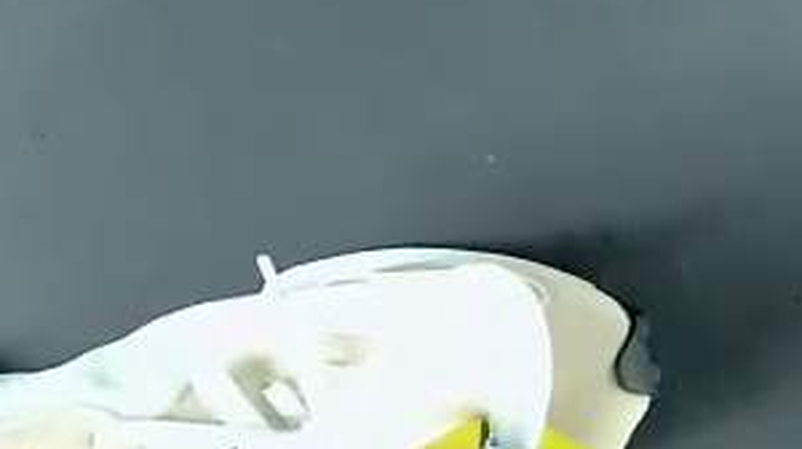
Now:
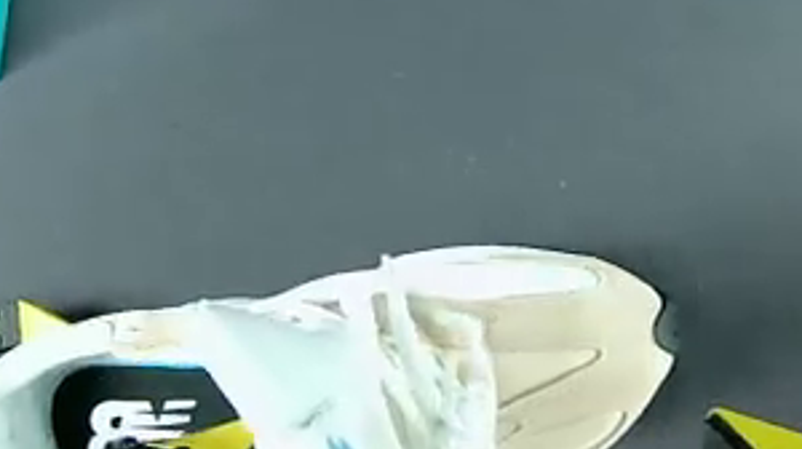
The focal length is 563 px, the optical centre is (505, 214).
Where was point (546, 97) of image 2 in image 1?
[464, 45]
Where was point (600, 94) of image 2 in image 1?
[534, 35]
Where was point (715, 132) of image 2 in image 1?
[689, 72]
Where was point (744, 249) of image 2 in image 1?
[737, 221]
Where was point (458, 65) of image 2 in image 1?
[348, 16]
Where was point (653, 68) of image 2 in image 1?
out of view
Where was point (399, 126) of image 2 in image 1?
[279, 104]
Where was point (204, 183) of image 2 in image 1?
[72, 200]
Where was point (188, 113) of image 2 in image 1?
[51, 120]
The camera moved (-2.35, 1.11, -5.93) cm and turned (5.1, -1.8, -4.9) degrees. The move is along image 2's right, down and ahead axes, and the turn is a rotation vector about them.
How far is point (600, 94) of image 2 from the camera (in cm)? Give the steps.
In image 1: (534, 35)
Lens distortion: small
Corrected for the turn = (534, 35) rotated by (-5.1, 1.8, 4.9) degrees = (564, 92)
Shift in x = 564 - 600 = -36 px
Pixels from centre = 564 - 505 = 59 px
Depth = (focal length * move right - pixels from centre * move ahead) / shift = (563 * (-2.35) - 59 * (-5.93)) / (-36) = (-1323.05 - (-349.87)) / (-36) = -973.18 / (-36) = 27.0 cm
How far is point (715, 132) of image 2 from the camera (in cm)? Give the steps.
In image 1: (689, 72)
Lens distortion: too large to triangulate
Depth by eye: about 26.3 cm
